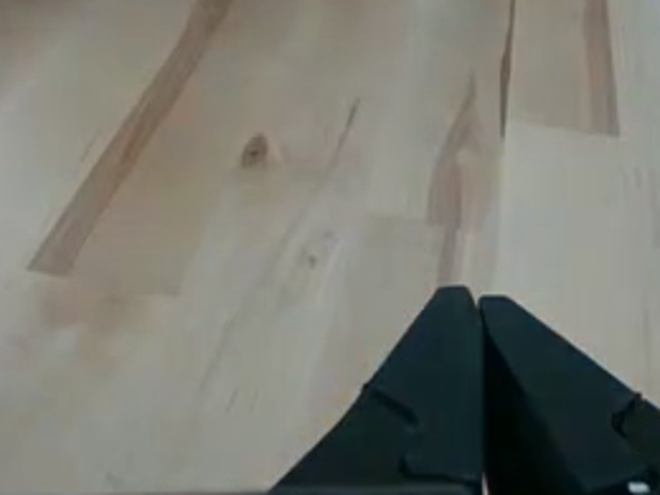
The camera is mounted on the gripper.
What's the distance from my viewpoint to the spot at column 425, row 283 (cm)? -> Estimated at 25.4 cm.
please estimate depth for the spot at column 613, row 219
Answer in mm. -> Looks like 279 mm.
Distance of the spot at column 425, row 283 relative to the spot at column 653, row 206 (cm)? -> That's roughly 9.5 cm.
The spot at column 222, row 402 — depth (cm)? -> Around 22.2 cm.
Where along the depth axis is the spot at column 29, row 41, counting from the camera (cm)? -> About 33.6 cm.
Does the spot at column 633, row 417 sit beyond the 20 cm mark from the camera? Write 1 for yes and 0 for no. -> 0
